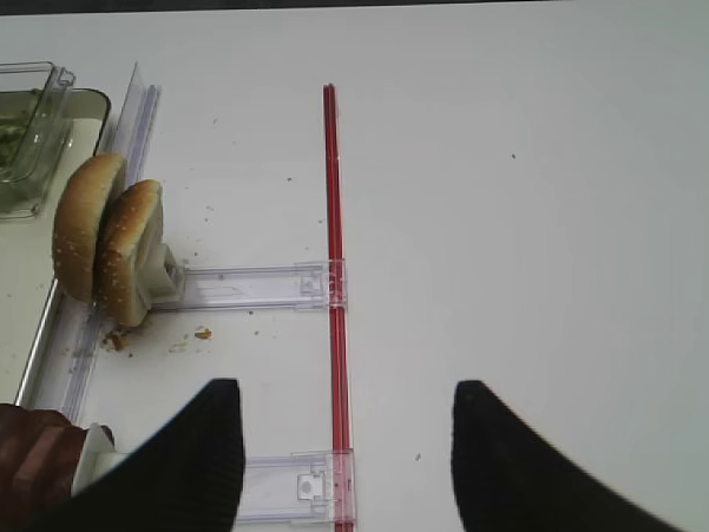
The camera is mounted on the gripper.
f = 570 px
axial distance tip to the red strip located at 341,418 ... 181 mm
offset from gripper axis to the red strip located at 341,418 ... left by 3 mm, down by 133 mm
